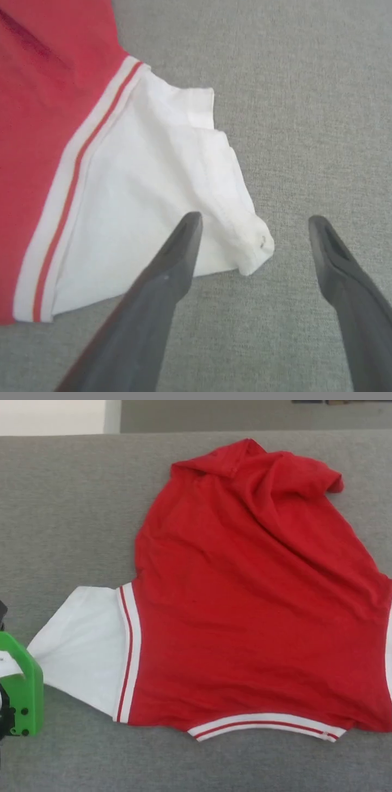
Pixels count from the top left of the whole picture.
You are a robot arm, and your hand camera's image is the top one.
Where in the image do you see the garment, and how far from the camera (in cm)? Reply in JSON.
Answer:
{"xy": [140, 179], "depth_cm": 15.4}

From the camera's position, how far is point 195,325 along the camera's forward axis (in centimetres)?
13.6

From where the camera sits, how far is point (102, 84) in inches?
6.99

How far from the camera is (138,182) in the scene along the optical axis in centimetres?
15.4

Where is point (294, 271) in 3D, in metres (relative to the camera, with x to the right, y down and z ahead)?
(0.053, 0.041, 0.140)

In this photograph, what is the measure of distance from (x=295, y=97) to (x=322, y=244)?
0.13 meters

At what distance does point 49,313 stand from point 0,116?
12.0 centimetres

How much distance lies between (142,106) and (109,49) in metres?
0.06

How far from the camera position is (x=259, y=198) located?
15.4cm

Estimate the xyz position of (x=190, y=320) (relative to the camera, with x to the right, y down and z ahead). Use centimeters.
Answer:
(-0.2, 6.2, 13.7)

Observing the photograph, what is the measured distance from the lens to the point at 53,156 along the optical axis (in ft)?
0.54

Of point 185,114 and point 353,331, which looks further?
point 185,114

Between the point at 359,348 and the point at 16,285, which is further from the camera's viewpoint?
the point at 16,285

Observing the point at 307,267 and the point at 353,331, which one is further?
the point at 307,267

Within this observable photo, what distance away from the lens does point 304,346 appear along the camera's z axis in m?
0.13

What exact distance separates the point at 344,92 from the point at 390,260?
123 mm

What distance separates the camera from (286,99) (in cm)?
18.0

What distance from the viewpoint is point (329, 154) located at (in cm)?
16.2
